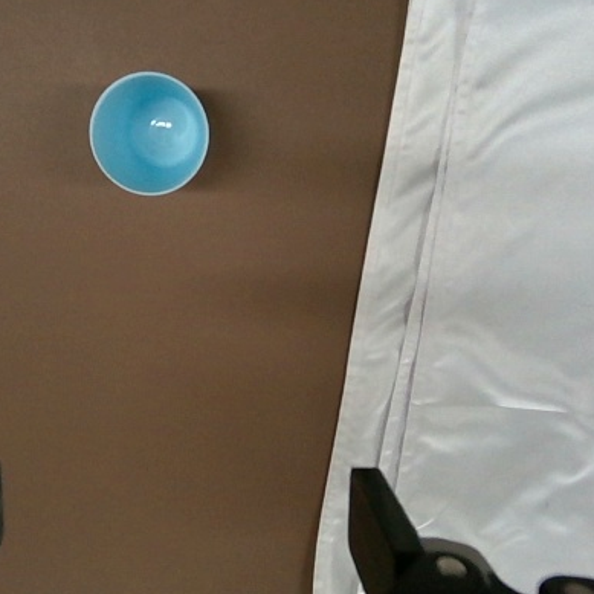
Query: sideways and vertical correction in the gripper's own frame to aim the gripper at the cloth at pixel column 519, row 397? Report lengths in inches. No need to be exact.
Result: Shift 10 in right and 3 in down.
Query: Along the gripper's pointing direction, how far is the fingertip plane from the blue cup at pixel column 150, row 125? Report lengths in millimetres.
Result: 301 mm.
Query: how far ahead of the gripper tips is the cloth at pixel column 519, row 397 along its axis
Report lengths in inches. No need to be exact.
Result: 13 in from the fingertips.
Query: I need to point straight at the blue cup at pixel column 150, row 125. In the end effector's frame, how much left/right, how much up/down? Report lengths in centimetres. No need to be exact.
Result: Go 4 cm left and 15 cm up.
